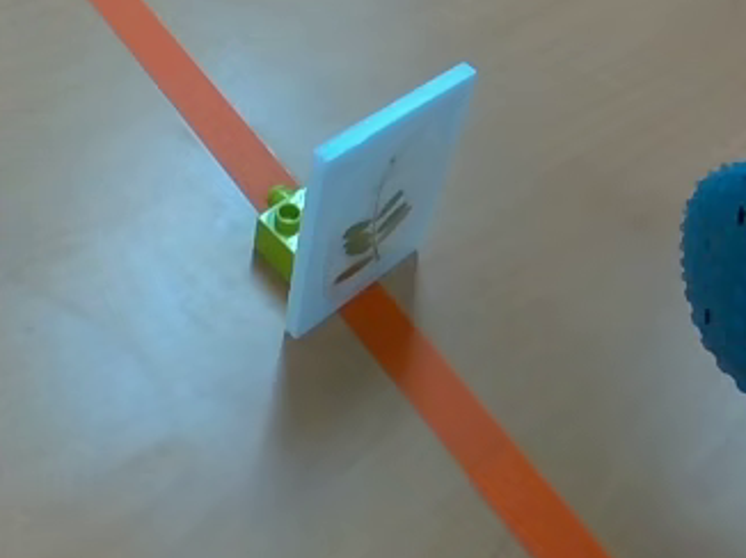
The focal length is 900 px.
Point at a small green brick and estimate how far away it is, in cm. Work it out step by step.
Pixel: (280, 229)
Opposite edges: (270, 267), (285, 189)
Apparent span = √((285 - 270)² + (267 - 189)²) = 79 px
Real span ≈ 2.8 cm
Depth = focal length × real span / apparent span = 900 × 2.8 / 79 = 31.9 cm
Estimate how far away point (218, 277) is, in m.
0.307
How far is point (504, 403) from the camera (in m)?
0.290
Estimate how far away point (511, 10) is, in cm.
39.0
